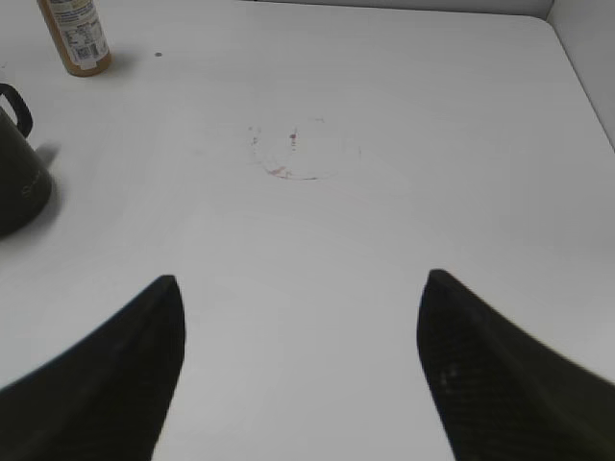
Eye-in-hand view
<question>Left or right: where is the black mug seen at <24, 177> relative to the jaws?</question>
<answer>left</answer>
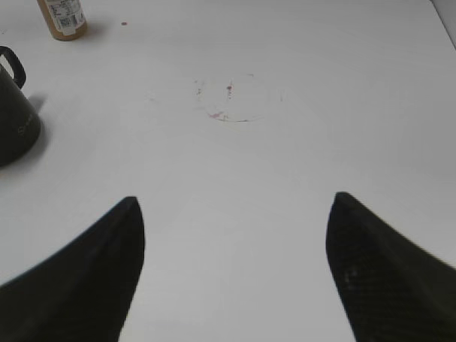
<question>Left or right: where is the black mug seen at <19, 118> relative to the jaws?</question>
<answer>left</answer>
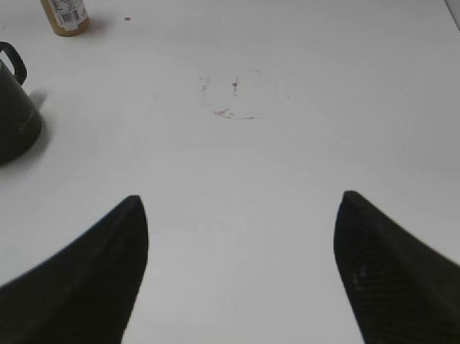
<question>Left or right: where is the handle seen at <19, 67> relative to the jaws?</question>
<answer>left</answer>
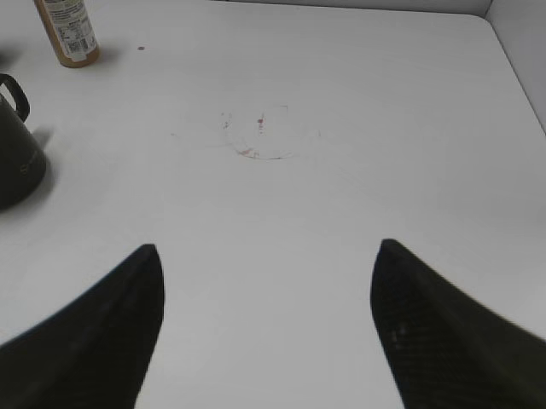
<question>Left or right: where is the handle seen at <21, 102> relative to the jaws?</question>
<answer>left</answer>
